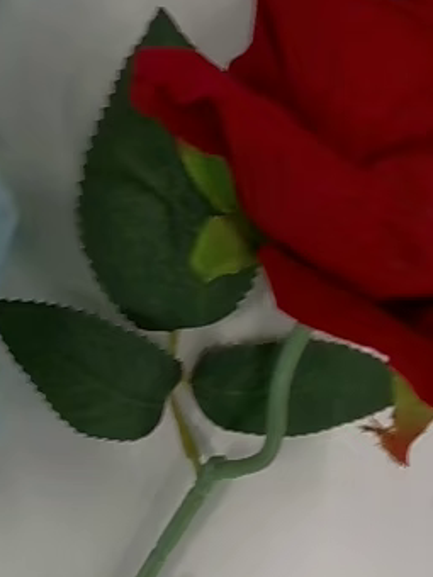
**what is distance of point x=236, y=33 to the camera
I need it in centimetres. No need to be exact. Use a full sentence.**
Seen from the camera, point x=236, y=33 lies at a depth of 15 centimetres.

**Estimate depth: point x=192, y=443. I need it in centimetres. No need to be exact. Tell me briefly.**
The depth at point x=192, y=443 is 20 centimetres.

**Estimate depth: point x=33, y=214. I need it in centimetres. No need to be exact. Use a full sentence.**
From the viewpoint of this photo, point x=33, y=214 is 17 centimetres away.

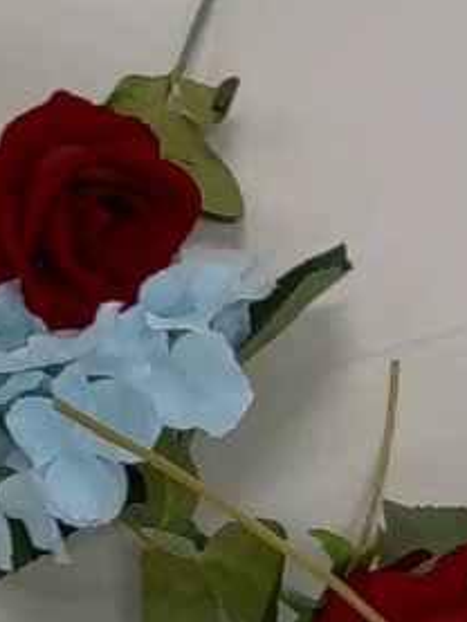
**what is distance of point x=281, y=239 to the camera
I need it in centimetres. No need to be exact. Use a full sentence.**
Seen from the camera, point x=281, y=239 lies at a depth of 44 centimetres.

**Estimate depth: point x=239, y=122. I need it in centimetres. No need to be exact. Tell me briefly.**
The depth at point x=239, y=122 is 48 centimetres.

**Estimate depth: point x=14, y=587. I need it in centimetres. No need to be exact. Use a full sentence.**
From the viewpoint of this photo, point x=14, y=587 is 35 centimetres away.

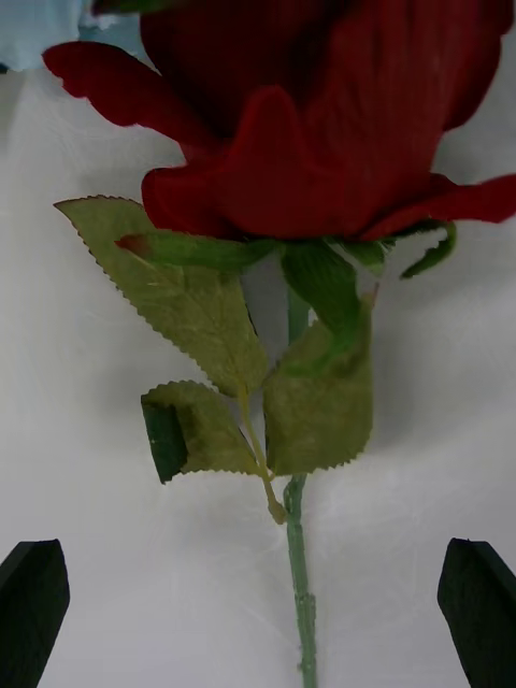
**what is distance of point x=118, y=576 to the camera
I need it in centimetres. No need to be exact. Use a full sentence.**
Seen from the camera, point x=118, y=576 lies at a depth of 16 centimetres.

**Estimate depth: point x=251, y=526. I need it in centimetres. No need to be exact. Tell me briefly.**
The depth at point x=251, y=526 is 15 centimetres.

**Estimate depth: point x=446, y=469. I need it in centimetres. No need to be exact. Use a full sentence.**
From the viewpoint of this photo, point x=446, y=469 is 14 centimetres away.

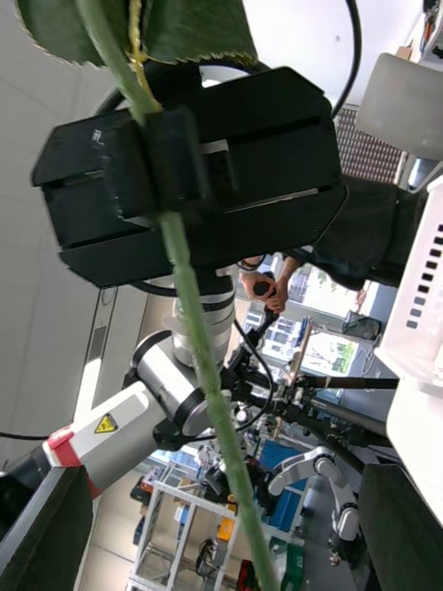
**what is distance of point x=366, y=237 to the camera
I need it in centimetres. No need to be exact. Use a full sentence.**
Seen from the camera, point x=366, y=237 lies at a depth of 114 centimetres.

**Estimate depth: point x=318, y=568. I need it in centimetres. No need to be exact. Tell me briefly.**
The depth at point x=318, y=568 is 364 centimetres.

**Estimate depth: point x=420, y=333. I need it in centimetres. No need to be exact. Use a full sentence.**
From the viewpoint of this photo, point x=420, y=333 is 73 centimetres away.

